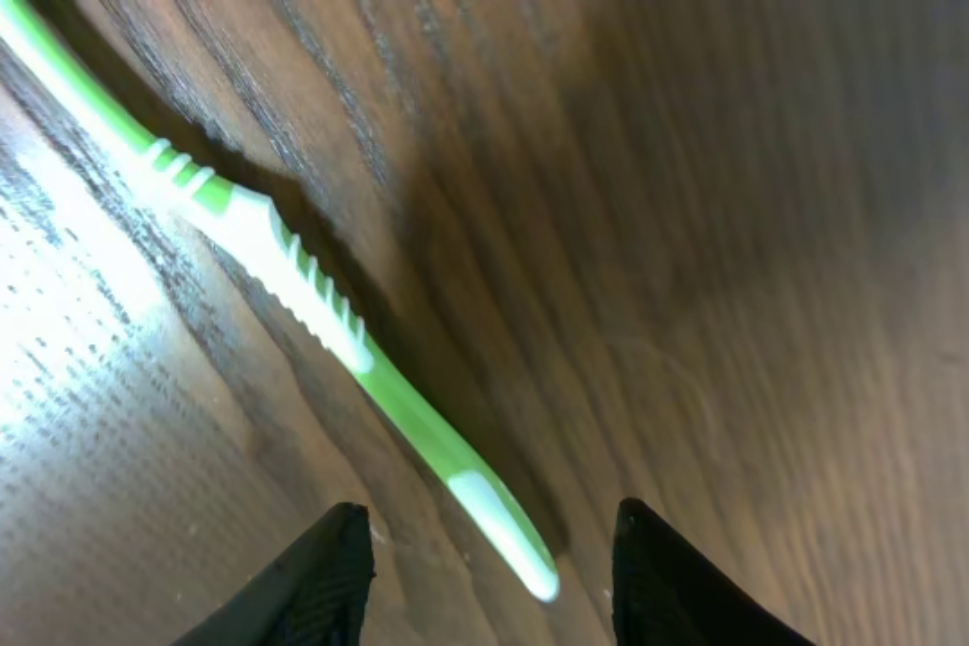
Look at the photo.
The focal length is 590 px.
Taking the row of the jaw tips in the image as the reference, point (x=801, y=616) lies below it.
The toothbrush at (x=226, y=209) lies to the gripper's left.
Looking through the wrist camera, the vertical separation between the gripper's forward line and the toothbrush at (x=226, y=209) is 4.6 cm up.
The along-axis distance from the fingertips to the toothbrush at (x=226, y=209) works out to 2.8 cm.
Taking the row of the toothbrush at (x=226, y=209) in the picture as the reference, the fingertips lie below it.
